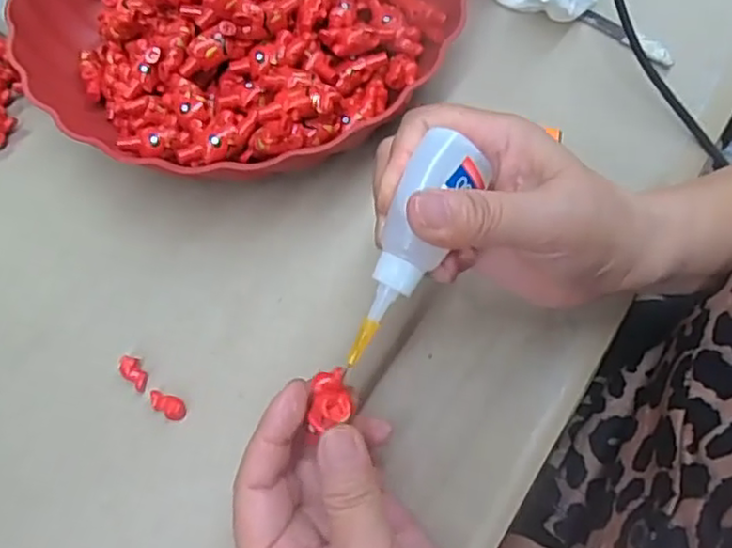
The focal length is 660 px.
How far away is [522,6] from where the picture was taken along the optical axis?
0.39 metres

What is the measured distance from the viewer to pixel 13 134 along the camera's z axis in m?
0.38

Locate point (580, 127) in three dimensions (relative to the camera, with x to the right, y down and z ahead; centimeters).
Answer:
(12.0, -8.2, 36.1)

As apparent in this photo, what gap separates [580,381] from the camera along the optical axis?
1.007 feet

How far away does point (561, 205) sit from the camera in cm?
23.2

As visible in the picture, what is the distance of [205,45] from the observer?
1.059 feet

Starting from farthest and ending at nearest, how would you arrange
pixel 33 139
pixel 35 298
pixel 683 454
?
pixel 33 139 > pixel 35 298 > pixel 683 454

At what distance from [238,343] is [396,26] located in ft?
0.62

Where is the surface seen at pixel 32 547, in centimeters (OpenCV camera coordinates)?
(-13.8, 11.3, 28.7)

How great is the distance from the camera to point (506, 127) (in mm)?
248

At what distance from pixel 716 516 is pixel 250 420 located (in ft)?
0.62

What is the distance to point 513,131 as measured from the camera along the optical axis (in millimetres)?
248

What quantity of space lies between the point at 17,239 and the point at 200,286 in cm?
10.5

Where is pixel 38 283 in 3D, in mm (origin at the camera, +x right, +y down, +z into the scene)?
(-164, 4, 338)

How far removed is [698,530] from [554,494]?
0.18 m

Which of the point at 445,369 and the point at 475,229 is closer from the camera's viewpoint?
the point at 475,229

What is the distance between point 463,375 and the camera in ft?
1.01

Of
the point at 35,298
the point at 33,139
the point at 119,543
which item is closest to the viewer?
the point at 119,543

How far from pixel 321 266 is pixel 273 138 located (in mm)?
69

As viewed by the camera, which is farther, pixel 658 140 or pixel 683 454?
pixel 658 140

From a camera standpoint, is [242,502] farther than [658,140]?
No

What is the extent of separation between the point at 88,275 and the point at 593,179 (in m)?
0.24

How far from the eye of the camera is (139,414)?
0.31 metres
